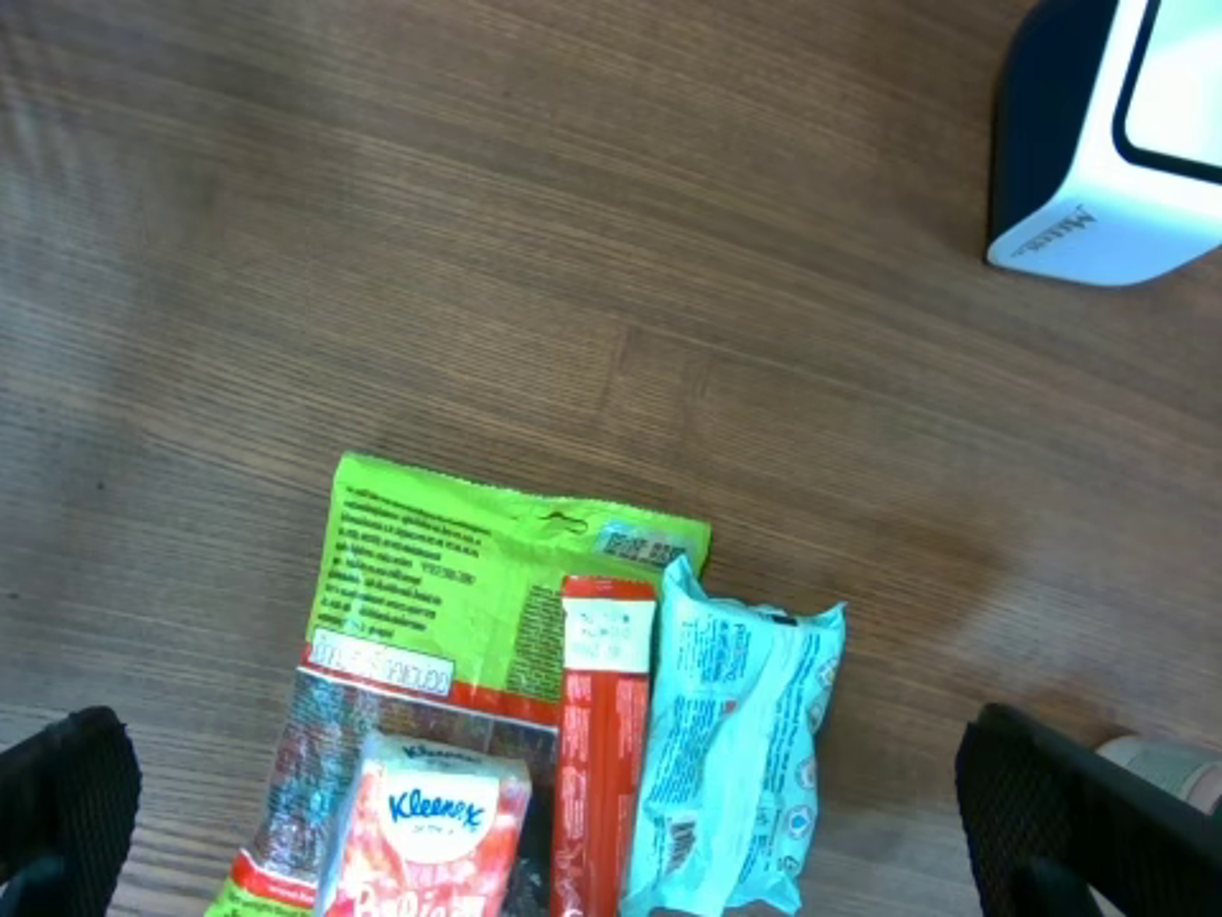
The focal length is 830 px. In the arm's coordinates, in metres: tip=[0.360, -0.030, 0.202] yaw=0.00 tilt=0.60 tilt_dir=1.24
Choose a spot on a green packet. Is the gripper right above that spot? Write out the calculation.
Green packet: pixel (451, 551)
Spot straight below the gripper: (427, 619)
Offset right in the picture ~ 0.008 m
Offset up in the picture ~ 0.023 m
Picture right, in the arm's axes = (cos(yaw), sin(yaw)) = (cos(0.00), sin(0.00)) = (1.000, 0.000)
Picture up, in the arm's axes = (-sin(yaw), cos(yaw)) = (0.000, 1.000)
Move = offset right * picture right + offset up * picture up = 0.008 * (1.000, 0.000) + 0.023 * (0.000, 1.000) = (0.008, 0.023) m
New position = tip + move = (0.360, -0.030) + (0.008, 0.023) = (0.368, -0.007) m
Length of the move = sqrt(0.008**2 + 0.023**2) = 0.024 m
Lined up (within 0.02 m)? 0.024 >= 0.02, so no
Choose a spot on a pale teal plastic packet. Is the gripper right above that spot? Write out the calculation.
Pale teal plastic packet: pixel (744, 658)
Spot straight below the gripper: (427, 619)
Offset right in the picture ~ 0.109 m
Offset up in the picture ~ -0.013 m
Picture right, in the arm's axes = (cos(yaw), sin(yaw)) = (cos(0.00), sin(0.00)) = (1.000, 0.000)
Picture up, in the arm's axes = (-sin(yaw), cos(yaw)) = (0.000, 1.000)
Move = offset right * picture right + offset up * picture up = 0.109 * (1.000, 0.000) + (-0.013) * (0.000, 1.000) = (0.109, -0.013) m
New position = tip + move = (0.360, -0.030) + (0.109, -0.013) = (0.469, -0.043) m
Length of the move = sqrt(0.109**2 + (-0.013)**2) = 0.110 m
Lined up (within 0.02 m)? 0.110 >= 0.02, so no
